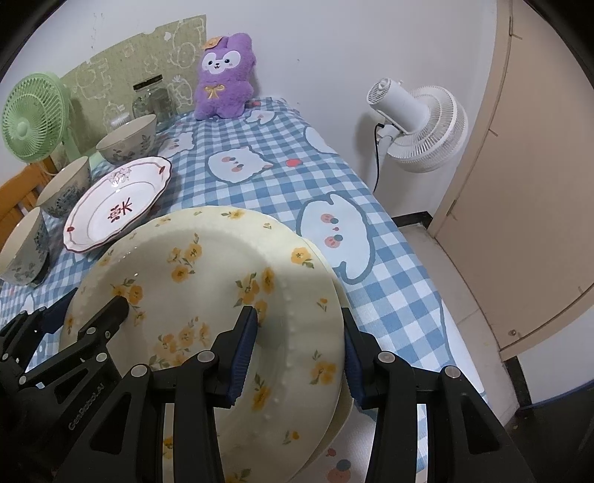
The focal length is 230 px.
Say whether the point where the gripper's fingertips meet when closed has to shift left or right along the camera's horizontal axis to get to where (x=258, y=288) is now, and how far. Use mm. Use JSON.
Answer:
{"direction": "left", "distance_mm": 22}

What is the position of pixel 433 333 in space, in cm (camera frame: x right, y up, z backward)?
(10.9, -6.2, -14.9)

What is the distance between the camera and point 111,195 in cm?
25.1

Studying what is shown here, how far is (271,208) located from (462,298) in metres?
1.169

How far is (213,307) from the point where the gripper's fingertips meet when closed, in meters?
0.056

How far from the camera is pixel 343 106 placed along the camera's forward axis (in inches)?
22.92

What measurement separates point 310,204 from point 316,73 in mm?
508

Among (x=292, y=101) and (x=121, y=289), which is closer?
(x=121, y=289)

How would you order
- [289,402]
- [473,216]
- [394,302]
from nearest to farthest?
[289,402]
[394,302]
[473,216]

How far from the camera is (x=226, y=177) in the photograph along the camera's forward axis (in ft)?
0.884

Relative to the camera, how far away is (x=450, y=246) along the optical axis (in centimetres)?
105.6

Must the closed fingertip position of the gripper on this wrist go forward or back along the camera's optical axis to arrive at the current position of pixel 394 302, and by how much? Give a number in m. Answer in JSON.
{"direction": "forward", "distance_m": 0.039}

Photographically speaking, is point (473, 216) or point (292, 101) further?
point (473, 216)

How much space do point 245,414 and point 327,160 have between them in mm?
296

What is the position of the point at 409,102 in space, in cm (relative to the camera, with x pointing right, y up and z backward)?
(28.2, 37.7, -41.9)

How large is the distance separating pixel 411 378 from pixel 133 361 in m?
0.167

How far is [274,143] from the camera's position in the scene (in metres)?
0.328

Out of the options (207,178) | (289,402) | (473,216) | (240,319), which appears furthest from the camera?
(473,216)

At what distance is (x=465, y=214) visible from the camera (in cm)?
90.0

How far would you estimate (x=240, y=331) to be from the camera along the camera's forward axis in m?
0.095

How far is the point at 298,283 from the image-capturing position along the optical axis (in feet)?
0.374

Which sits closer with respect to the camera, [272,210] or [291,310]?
[291,310]

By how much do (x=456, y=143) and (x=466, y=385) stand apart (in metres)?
0.576

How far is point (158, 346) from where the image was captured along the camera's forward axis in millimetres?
130

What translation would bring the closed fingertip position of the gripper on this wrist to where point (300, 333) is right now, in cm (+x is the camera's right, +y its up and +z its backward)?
(0.1, 0.2, 3.1)

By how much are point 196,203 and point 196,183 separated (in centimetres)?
4.4

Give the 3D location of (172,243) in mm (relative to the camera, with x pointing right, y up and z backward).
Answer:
(-91, 9, -151)
